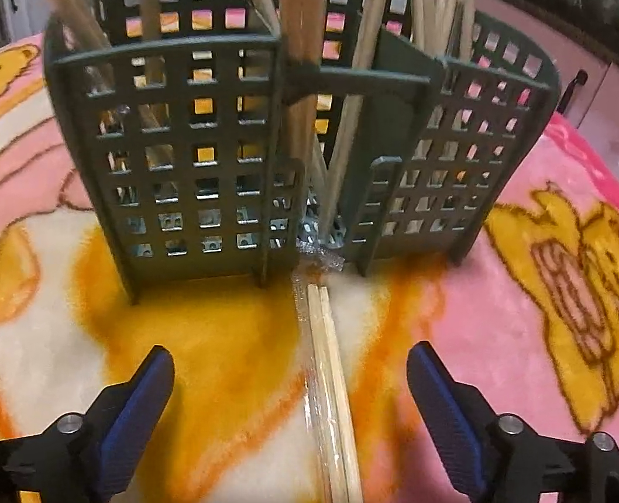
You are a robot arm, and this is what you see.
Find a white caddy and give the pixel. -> White caddy not visible.
depth check: the point at (467,381) vs the point at (438,434), which is farther -> The point at (467,381).
Point to the dark green grid utensil caddy, then give the depth in cm. -> (192,147), 10.6 centimeters
